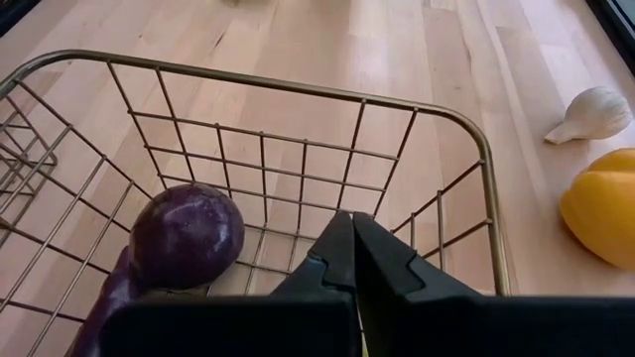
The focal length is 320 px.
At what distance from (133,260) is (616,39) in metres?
0.59

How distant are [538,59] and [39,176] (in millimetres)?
529

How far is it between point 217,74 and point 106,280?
14.1 cm

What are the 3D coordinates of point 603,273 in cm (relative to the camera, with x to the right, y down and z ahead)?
(21.6, 6.9, 23.9)

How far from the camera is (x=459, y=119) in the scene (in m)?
0.15

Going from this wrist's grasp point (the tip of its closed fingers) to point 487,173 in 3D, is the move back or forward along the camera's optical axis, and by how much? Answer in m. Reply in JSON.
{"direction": "forward", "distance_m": 0.027}

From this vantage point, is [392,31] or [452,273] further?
[392,31]

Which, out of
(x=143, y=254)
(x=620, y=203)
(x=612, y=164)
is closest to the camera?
(x=143, y=254)

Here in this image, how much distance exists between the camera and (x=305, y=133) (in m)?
0.30

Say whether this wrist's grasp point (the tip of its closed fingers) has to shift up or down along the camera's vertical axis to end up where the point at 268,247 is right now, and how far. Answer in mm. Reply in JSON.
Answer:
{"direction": "down", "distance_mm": 30}

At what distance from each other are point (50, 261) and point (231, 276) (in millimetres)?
127

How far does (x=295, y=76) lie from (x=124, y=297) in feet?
0.83

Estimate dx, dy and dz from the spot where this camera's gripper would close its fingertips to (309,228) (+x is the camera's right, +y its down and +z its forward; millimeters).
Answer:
(-16, 18, 138)

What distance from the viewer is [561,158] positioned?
301 millimetres

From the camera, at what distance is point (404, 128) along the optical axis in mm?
310

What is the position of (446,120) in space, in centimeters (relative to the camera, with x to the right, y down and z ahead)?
(13.0, -6.0, 31.9)

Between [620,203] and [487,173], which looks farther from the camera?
[620,203]

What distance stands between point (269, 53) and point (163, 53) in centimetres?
11.7

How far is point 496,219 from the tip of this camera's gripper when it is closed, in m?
0.06

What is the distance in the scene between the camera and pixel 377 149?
0.964ft

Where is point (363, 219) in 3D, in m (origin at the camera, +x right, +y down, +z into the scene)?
(0.014, 0.012, 0.097)

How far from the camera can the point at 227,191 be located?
0.26m

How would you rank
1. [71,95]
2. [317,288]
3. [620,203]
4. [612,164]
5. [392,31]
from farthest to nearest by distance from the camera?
[392,31], [71,95], [612,164], [620,203], [317,288]

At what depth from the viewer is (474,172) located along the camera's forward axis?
0.29 meters

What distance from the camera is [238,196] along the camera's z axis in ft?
0.85

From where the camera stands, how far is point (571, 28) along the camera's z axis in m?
0.43

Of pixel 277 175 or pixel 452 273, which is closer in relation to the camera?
pixel 452 273
